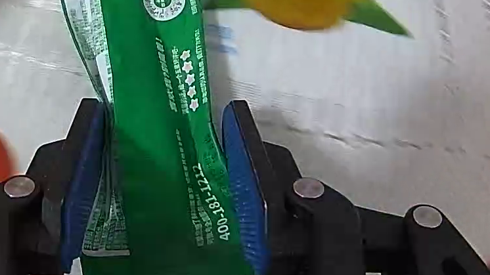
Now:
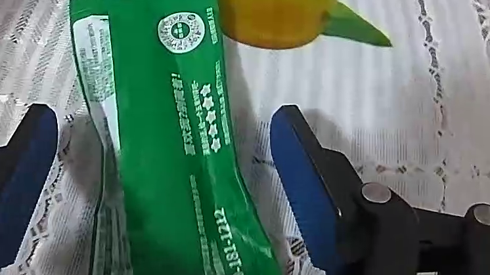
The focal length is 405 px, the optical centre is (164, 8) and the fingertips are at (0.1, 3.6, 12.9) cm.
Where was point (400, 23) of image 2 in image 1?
[418, 16]
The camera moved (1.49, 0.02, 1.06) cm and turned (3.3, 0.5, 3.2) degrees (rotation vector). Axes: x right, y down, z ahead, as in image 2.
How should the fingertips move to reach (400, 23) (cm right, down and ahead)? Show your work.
Same point in image 1: (418, 16)
Lens distortion: too large to triangulate
Estimated depth ≈ 14.0 cm
Right of the camera ≈ 9.3 cm
Down from the camera ≈ 0.6 cm
Offset = (right, down, depth) − fingertips = (9.3, 0.6, 14.0) − (0.1, 3.6, 12.9) = (9.2, -3.0, 1.1) cm
Between the fingers? no
